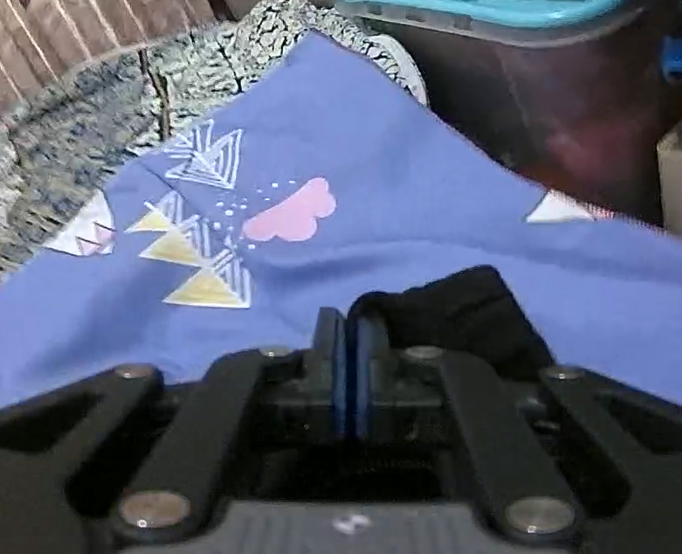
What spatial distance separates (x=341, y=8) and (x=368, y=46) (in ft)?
0.265

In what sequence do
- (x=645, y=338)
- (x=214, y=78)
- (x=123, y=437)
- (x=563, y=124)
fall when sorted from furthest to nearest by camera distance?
(x=214, y=78) > (x=563, y=124) > (x=645, y=338) > (x=123, y=437)

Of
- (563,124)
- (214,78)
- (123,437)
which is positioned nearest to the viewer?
(123,437)

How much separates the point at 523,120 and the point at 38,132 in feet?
1.850

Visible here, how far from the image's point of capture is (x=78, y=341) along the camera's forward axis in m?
0.501

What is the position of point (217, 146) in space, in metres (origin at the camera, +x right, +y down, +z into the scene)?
(-0.111, -0.115, 0.564)

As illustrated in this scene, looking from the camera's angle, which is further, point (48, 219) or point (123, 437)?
point (48, 219)

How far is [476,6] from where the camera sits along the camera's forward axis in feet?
1.500

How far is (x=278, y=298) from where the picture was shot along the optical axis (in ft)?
1.636

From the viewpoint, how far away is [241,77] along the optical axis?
0.615m

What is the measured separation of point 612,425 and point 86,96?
0.789 m

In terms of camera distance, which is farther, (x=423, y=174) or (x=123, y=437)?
(x=423, y=174)

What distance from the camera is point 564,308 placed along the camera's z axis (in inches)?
14.88

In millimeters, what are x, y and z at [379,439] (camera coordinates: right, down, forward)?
(6, 24, 95)

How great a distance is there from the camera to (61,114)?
73.6 cm

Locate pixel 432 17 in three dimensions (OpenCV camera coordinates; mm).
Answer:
(76, -212, 501)

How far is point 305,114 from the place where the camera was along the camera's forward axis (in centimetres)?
56.1

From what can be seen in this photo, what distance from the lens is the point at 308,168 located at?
539mm

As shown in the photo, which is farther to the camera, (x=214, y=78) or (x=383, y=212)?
(x=214, y=78)

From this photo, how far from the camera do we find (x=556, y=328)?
1.211 feet

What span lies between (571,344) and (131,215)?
378mm

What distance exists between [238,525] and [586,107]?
1.559 ft

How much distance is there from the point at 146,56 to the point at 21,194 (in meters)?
0.253
